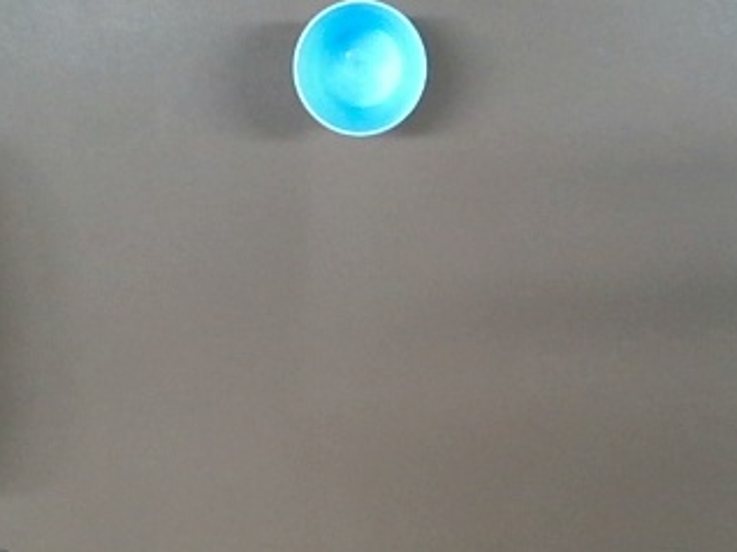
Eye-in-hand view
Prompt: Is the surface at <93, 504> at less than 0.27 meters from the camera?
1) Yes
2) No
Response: 2

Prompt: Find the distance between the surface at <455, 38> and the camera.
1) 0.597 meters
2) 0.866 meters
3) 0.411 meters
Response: 1

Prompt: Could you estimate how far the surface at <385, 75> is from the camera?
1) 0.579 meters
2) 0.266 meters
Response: 1

